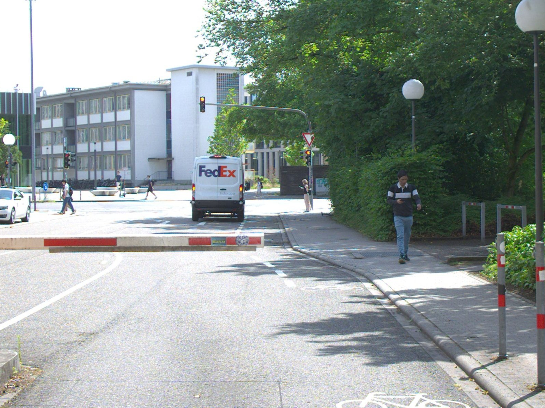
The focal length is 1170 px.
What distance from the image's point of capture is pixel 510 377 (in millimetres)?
8888

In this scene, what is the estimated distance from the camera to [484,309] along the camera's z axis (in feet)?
44.0

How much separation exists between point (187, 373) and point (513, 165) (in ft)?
90.1

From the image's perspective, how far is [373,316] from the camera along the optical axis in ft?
44.1

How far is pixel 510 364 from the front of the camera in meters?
9.46

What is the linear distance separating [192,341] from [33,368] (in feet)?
6.92

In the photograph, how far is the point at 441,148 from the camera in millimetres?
28715

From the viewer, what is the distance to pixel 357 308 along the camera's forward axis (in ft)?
46.7

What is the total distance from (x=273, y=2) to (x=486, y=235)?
2543cm

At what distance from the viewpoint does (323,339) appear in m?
11.5

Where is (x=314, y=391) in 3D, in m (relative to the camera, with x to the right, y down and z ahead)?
(0.31, 1.39, 8.70)

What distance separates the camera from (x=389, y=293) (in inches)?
635

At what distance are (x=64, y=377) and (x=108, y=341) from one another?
2096 mm

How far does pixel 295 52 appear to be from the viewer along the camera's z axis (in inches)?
1754

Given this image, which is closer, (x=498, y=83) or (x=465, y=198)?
(x=498, y=83)

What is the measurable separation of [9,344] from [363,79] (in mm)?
26724

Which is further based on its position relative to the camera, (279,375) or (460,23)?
(460,23)

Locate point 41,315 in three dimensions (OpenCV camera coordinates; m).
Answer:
(-2.66, 1.27, 13.43)

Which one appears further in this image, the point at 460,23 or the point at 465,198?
the point at 465,198

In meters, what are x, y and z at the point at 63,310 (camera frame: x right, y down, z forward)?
(-2.50, 1.26, 13.97)

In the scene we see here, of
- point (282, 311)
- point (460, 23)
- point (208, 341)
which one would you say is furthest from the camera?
point (460, 23)

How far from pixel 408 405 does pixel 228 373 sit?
1.79 meters

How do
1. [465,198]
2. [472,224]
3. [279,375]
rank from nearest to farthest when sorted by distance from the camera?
[279,375] → [472,224] → [465,198]
